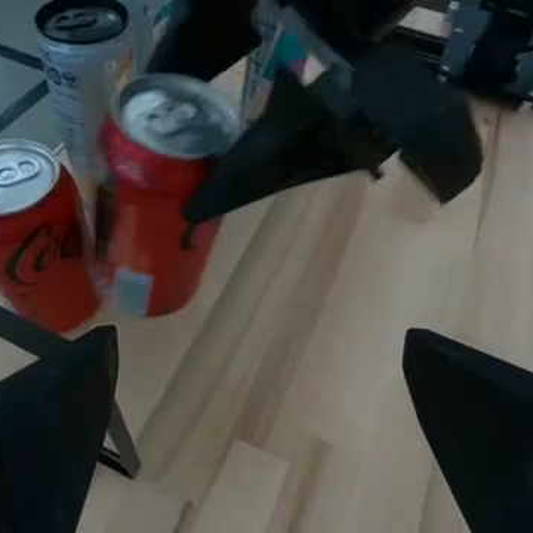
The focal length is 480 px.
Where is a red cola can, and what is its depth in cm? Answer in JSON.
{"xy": [172, 126], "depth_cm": 19.4}
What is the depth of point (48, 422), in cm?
6.6
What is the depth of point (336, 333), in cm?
39.6
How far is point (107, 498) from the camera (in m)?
0.313
